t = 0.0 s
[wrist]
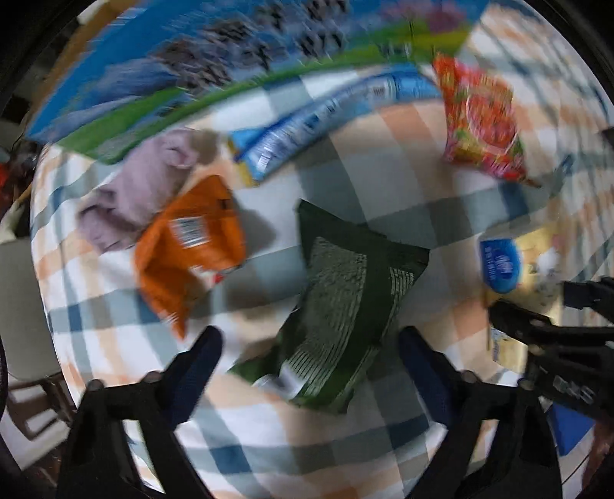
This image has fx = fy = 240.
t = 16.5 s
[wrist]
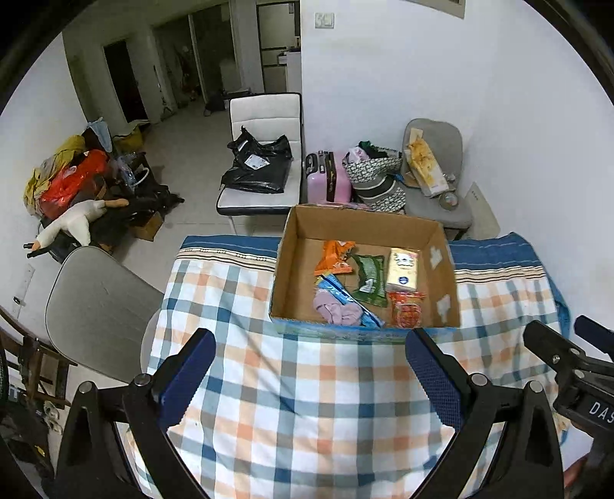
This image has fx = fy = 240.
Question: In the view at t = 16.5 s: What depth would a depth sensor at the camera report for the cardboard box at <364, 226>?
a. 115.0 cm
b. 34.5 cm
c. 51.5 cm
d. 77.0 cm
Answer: c.

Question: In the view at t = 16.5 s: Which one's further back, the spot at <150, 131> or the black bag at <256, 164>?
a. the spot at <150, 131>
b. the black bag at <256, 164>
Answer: a.

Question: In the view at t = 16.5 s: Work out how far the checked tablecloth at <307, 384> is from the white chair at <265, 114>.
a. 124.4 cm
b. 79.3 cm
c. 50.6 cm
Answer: a.

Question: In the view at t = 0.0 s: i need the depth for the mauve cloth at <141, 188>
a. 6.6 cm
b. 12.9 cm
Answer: b.

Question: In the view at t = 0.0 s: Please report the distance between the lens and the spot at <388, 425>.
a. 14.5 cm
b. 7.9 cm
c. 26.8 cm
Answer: a.

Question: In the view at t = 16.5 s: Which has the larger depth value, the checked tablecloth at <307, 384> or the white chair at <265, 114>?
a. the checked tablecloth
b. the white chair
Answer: b.

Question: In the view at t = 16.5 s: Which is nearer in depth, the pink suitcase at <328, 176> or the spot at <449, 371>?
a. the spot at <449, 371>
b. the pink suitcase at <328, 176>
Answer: a.

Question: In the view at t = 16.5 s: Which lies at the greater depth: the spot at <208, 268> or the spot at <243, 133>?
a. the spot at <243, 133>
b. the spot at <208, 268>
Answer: a.

